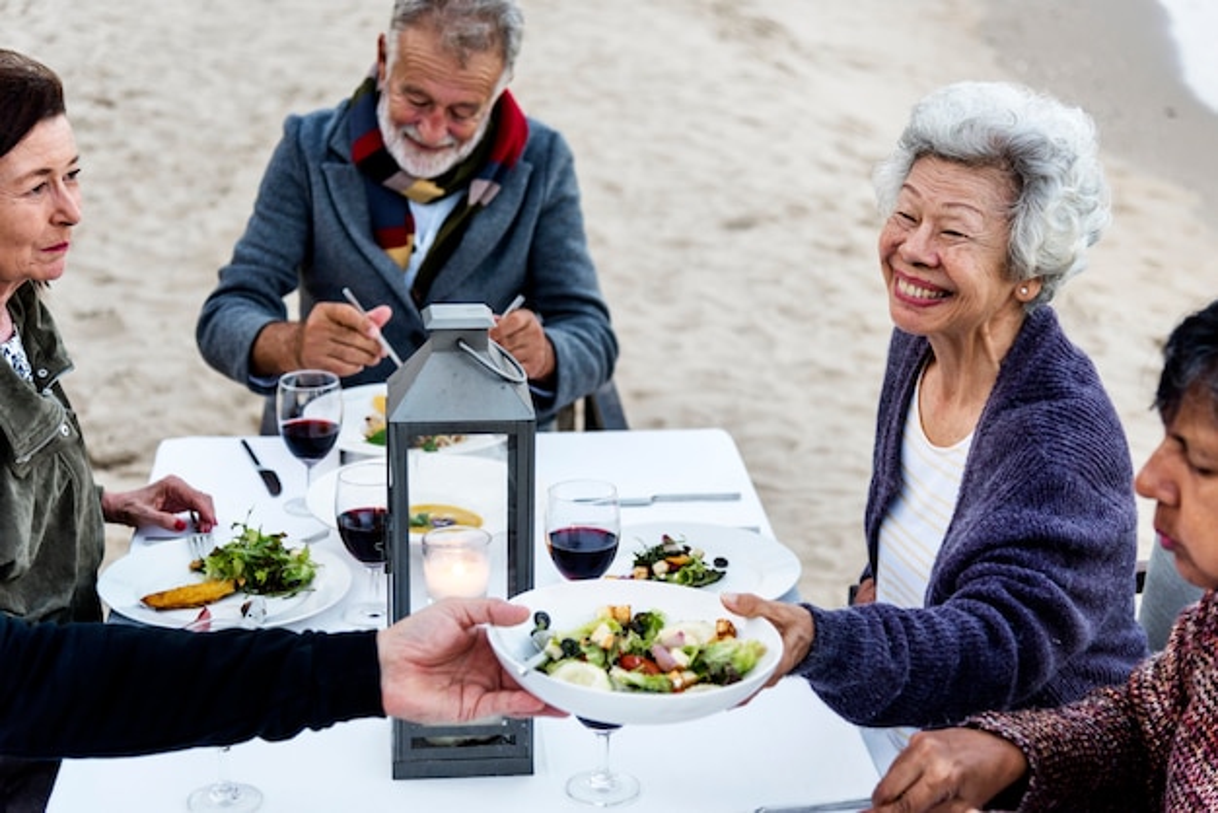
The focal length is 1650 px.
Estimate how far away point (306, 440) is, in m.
2.71
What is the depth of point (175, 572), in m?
2.41
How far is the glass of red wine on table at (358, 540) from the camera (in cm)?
231.8
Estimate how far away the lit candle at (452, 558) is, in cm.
203.9
